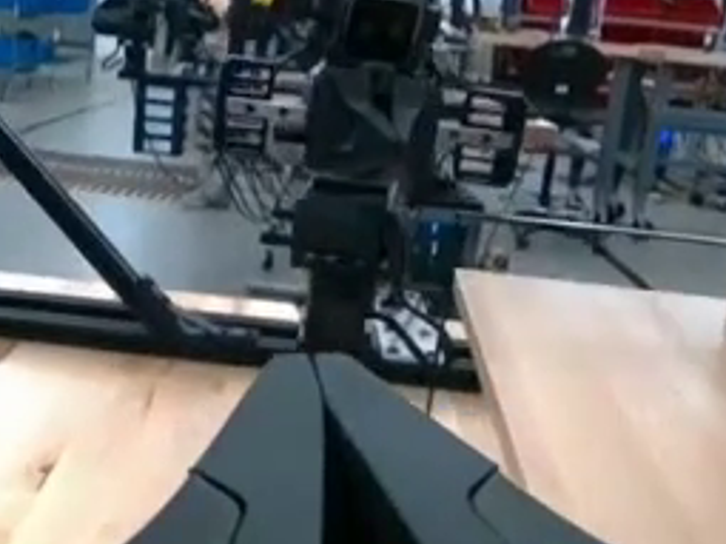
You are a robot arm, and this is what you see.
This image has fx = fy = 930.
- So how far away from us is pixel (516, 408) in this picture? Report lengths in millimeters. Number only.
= 344
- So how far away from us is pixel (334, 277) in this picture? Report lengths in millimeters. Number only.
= 738
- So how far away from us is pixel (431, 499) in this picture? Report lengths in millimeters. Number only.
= 72
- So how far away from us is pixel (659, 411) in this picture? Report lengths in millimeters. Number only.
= 360
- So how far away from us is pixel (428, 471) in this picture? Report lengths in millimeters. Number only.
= 77
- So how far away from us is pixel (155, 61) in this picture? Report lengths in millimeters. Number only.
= 2286
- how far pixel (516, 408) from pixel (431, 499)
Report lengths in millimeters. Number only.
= 278
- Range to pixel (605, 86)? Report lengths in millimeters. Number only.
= 4430
